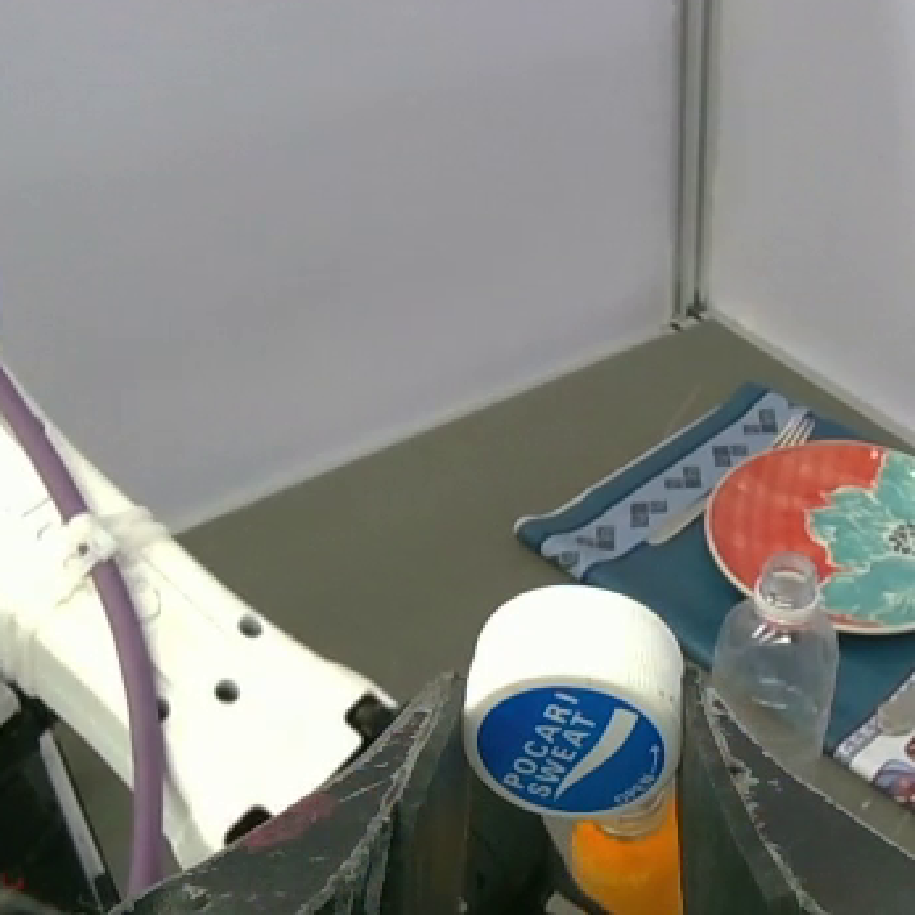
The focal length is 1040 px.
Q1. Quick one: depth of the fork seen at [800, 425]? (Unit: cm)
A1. 91.9 cm

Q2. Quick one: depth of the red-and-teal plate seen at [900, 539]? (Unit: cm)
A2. 80.0 cm

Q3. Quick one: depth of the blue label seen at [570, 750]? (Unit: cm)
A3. 13.3 cm

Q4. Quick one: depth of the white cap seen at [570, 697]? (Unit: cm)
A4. 12.8 cm

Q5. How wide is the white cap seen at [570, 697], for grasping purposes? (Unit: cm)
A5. 2.7 cm

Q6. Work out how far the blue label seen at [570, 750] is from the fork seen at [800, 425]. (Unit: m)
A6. 0.819 m

